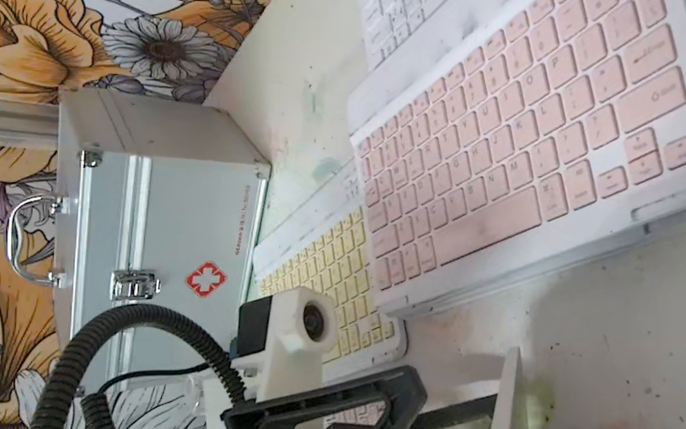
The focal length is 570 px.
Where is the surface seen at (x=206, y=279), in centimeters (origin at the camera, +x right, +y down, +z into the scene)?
(-13.0, 6.4, 61.9)

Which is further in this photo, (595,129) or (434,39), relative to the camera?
(434,39)

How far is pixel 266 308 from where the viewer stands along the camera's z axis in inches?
12.83

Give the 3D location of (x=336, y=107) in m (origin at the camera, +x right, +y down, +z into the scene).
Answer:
(0.000, -0.081, 0.486)

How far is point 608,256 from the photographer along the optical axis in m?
0.252

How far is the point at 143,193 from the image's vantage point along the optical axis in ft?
1.829

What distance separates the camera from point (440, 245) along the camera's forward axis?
1.063ft

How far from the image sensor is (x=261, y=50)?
623 mm

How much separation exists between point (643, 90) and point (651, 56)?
0.51 inches

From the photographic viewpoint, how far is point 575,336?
0.881 feet

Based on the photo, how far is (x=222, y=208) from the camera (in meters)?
0.594

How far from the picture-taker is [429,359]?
37.8cm

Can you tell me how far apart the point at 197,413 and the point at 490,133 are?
2.132 ft

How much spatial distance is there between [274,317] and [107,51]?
1.699 ft

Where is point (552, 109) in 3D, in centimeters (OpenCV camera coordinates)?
(10.0, -4.6, 25.6)

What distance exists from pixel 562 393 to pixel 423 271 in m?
0.106

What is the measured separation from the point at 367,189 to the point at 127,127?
0.940 feet

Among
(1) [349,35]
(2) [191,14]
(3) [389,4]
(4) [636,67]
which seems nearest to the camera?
(4) [636,67]

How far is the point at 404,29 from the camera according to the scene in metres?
0.395

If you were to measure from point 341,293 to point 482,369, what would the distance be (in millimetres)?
155

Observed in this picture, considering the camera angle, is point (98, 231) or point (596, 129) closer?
point (596, 129)

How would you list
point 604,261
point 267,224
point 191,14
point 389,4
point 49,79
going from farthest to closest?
point 49,79
point 191,14
point 267,224
point 389,4
point 604,261

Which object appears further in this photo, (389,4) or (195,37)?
(195,37)
